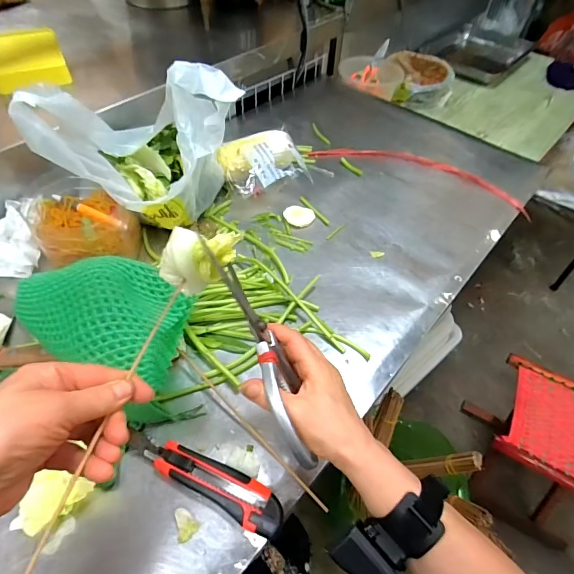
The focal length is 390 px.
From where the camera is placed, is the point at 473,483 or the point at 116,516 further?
the point at 473,483

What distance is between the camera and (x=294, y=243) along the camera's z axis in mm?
637

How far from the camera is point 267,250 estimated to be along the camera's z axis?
2.026 ft

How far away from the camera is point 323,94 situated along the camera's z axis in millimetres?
1034

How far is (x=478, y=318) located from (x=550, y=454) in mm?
648

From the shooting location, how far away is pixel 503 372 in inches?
47.92

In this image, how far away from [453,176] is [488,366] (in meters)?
0.74

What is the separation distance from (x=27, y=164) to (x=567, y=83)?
1.75 metres

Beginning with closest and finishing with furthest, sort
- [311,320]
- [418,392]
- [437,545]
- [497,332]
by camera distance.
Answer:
[437,545], [311,320], [418,392], [497,332]

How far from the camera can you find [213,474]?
404 millimetres

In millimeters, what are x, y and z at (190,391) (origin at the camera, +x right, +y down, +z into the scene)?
(-116, 125, 469)

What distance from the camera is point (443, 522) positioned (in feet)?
0.98

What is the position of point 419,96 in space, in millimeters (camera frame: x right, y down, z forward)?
(394, -567, 1170)

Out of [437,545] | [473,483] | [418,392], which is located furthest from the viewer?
[418,392]

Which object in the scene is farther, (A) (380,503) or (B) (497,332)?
(B) (497,332)

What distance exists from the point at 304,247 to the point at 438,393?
0.79 metres

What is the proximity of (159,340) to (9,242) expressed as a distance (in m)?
0.31

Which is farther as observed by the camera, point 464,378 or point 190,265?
point 464,378

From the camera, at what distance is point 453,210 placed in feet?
2.33

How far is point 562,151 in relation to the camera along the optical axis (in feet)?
5.01

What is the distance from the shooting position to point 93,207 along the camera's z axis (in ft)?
1.90

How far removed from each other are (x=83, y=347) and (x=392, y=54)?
1322mm

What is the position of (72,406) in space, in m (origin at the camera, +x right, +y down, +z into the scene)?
(-0.129, 0.072, 0.236)
